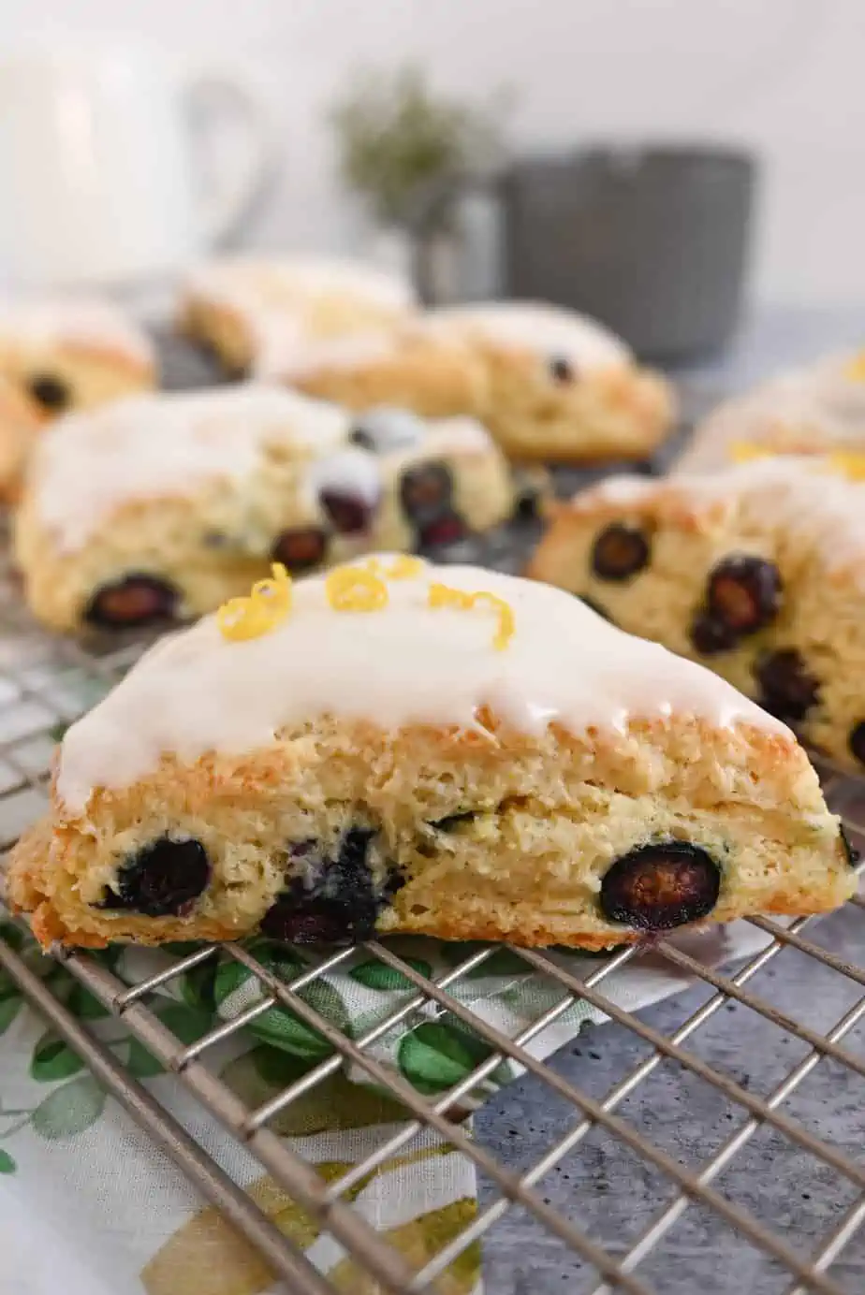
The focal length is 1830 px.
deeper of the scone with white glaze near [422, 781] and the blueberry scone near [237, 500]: The blueberry scone
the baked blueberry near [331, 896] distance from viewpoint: 25 centimeters
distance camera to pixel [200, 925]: 25 centimeters
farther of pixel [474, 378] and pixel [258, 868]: Pixel [474, 378]
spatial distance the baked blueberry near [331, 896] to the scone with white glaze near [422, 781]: 2 centimeters
